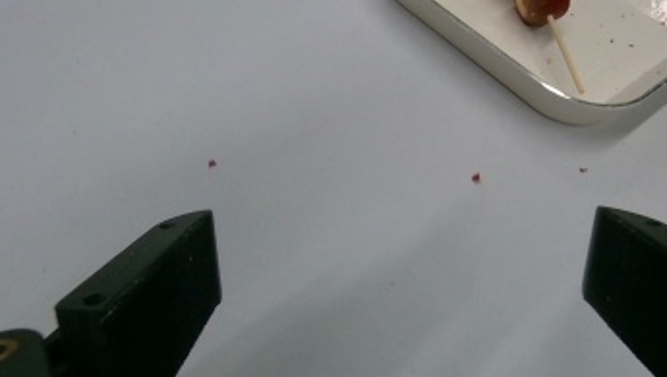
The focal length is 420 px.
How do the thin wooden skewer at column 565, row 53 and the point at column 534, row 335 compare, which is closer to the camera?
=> The point at column 534, row 335
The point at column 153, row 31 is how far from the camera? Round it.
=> ~21 cm
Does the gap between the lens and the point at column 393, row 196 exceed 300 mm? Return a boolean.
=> False
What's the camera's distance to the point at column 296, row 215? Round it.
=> ~15 cm
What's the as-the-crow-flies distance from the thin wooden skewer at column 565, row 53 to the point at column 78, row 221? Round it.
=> ~22 cm
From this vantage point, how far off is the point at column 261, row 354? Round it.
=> ~13 cm
